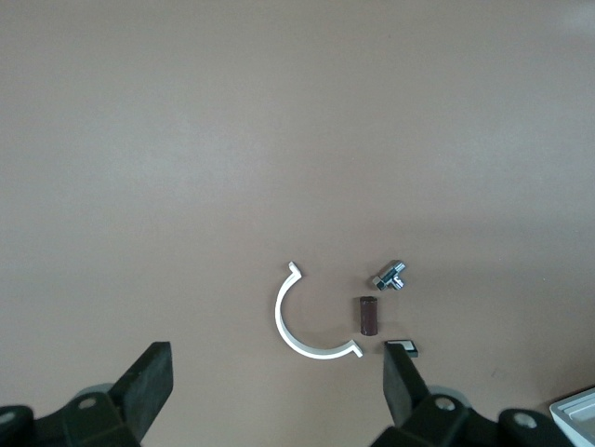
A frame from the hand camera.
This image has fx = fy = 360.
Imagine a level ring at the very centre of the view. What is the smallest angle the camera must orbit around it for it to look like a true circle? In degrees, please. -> 6
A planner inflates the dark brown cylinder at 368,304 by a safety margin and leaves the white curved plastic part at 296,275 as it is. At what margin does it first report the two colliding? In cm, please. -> 2.0
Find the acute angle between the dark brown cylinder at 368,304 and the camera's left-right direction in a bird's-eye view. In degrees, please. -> 89
